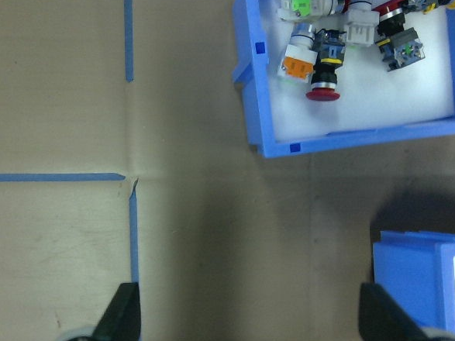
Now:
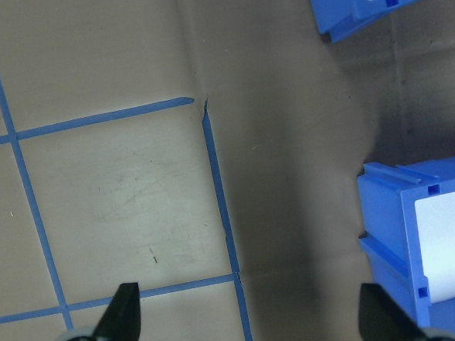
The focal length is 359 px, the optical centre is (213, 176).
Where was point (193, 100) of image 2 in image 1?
[124, 178]
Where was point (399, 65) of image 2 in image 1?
[314, 182]
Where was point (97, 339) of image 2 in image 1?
on the gripper
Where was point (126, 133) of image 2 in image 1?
[53, 197]
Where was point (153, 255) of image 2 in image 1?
[58, 319]
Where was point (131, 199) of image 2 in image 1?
[45, 260]
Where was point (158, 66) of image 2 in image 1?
[97, 141]
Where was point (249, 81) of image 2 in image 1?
[179, 171]
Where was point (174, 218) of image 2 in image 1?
[85, 285]
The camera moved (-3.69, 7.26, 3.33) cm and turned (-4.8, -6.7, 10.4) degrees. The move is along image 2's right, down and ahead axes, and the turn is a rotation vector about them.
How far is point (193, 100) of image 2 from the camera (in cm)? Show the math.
In image 1: (124, 178)
Lens distortion: small
Without the rotation = (124, 178) rotated by (4.8, 6.7, -10.4) degrees = (166, 160)
Parallax in y = 160 - 100 = 60 px
Pixels from centre = 160 - 176 = -16 px
Depth = (focal length * move down - pixels from centre * move ahead) / parallax = (359 * 7.26 - (-16) * 3.33) / 60 = (2606.34 - (-53.28)) / 60 = 2659.62 / 60 = 44.3 cm
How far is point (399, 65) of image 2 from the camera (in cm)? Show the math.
In image 1: (314, 182)
Lens distortion: small
Without the rotation = (314, 182) rotated by (4.8, 6.7, -10.4) degrees = (358, 129)
Parallax in y = 129 - 65 = 64 px
Pixels from centre = 129 - 176 = -47 px
Depth = (focal length * move down - pixels from centre * move ahead) / parallax = (359 * 7.26 - (-47) * 3.33) / 64 = (2606.34 - (-156.51)) / 64 = 2762.85 / 64 = 43.2 cm
